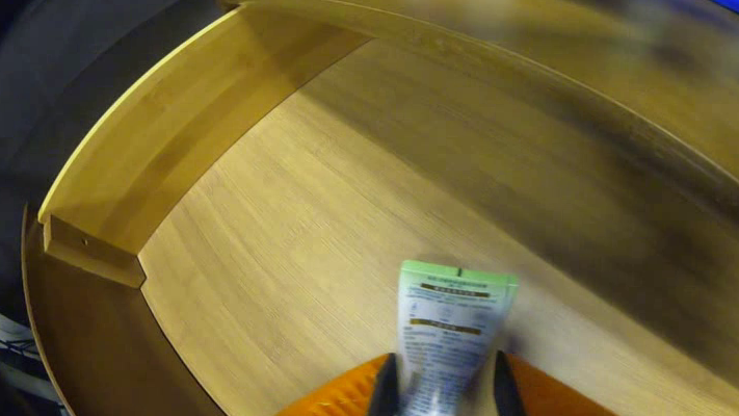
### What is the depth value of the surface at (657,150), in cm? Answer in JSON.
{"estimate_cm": 5.3}

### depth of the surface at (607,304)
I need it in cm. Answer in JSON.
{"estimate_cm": 12.5}

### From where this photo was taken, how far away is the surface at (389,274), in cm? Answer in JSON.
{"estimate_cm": 16.4}

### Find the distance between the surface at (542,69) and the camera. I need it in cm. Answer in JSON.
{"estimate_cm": 6.8}

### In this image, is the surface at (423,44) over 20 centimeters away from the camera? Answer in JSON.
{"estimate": false}

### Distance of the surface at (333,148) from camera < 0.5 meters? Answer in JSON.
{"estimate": true}

